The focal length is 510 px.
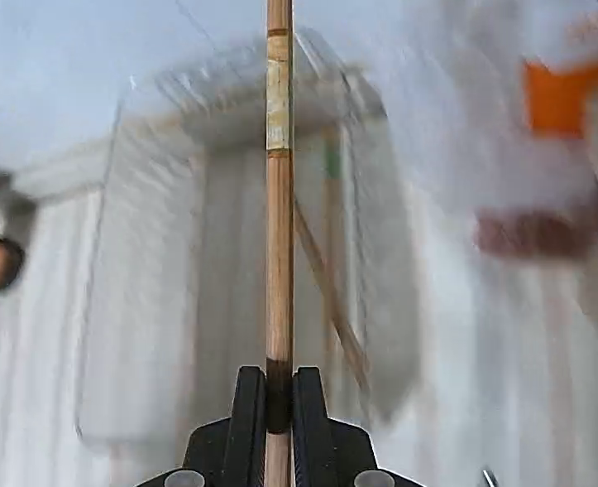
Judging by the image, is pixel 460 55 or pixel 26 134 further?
pixel 26 134

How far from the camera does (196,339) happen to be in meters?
0.374

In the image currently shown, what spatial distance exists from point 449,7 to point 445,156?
8.3cm

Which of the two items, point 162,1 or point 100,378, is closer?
point 162,1

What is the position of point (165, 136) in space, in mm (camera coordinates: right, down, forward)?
(-113, -92, 419)

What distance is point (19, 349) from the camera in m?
0.449

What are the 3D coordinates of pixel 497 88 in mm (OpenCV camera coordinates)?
(110, -85, 257)

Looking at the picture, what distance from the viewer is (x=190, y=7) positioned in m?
0.297

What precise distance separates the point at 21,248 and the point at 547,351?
0.512 m

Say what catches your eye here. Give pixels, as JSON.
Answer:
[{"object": "clear tray", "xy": [241, 253]}]

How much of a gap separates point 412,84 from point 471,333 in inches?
6.21

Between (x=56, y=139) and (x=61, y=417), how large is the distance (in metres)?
0.253

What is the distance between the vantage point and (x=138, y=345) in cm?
39.6

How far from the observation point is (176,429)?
355mm

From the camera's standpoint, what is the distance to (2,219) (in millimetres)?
533

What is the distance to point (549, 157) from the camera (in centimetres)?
26.4

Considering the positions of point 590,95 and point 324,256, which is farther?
point 324,256

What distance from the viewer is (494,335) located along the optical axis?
0.298 metres
